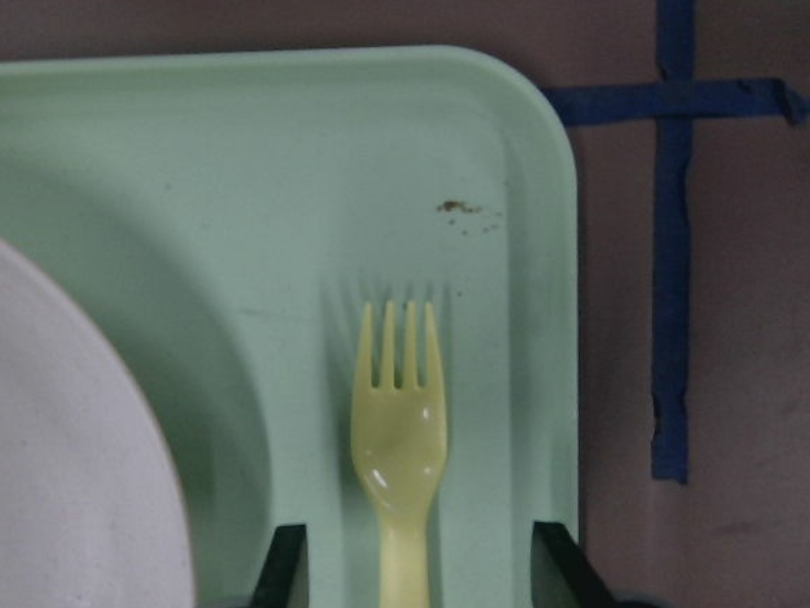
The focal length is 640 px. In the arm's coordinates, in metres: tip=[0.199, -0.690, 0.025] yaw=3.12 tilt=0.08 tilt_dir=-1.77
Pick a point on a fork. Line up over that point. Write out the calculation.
Fork: pixel (400, 452)
Spot straight below the gripper: (414, 539)
Gap right in the image ≈ -0.004 m
Gap up in the image ≈ 0.025 m
Image right, in the arm's axes = (cos(yaw), sin(yaw)) = (cos(3.12), sin(3.12)) = (-1.000, 0.022)
Image up, in the arm's axes = (-sin(yaw), cos(yaw)) = (-0.022, -1.000)
Move = gap right × image right + gap up × image up = -0.004 × (-1.000, 0.022) + 0.025 × (-0.022, -1.000) = (0.003, -0.025) m
New position = tip + move = (0.199, -0.690) + (0.003, -0.025) = (0.202, -0.715) m
Length of the move = √(0.003² + (-0.025)²) = 0.025 m
Lined up before moving (within 0.02 m)? 0.025 ≥ 0.02, so no
